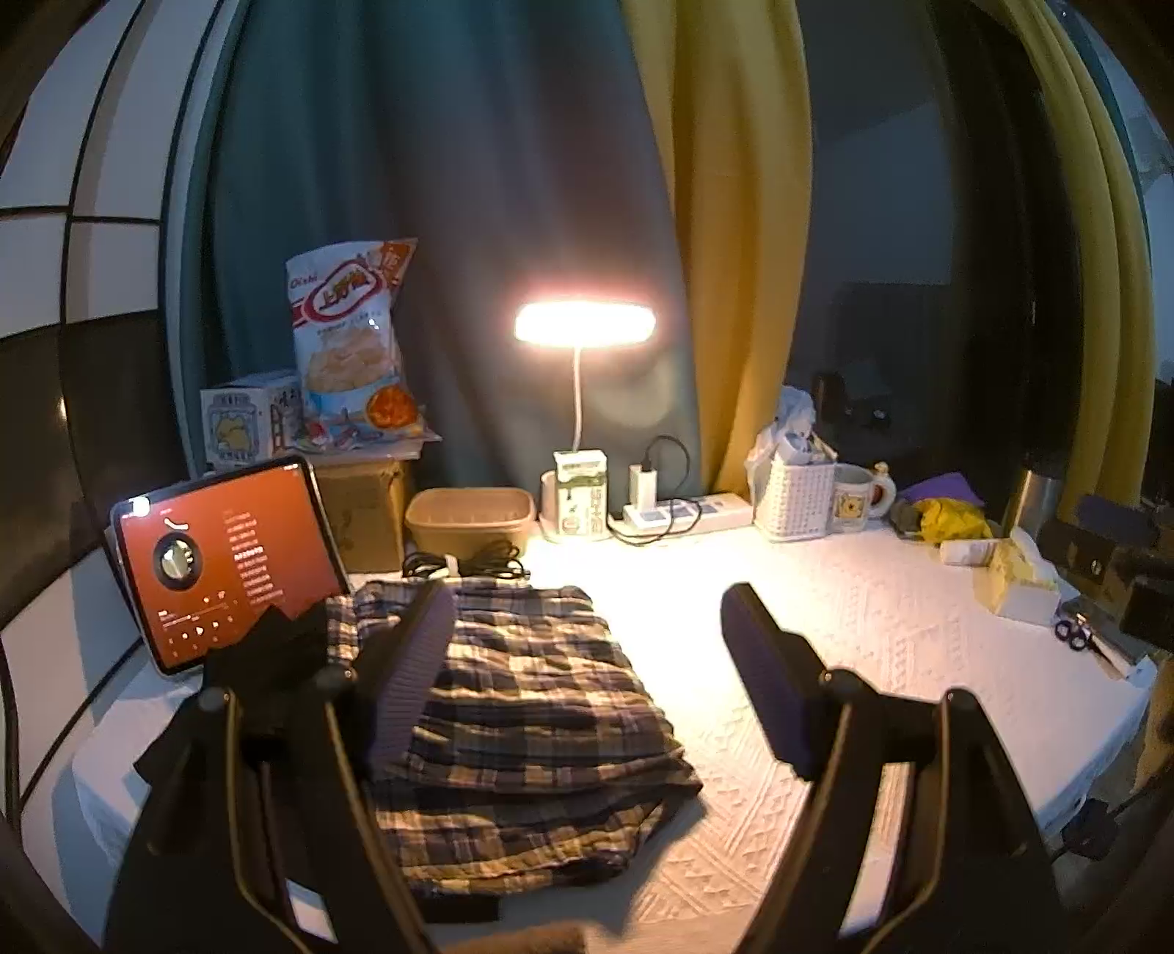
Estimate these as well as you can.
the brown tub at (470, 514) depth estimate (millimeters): 580
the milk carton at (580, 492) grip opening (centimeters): 6.7
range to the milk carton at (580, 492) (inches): 22.8
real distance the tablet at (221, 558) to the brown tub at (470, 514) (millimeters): 322
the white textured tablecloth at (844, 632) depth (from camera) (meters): 0.390
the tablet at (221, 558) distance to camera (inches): 13.2
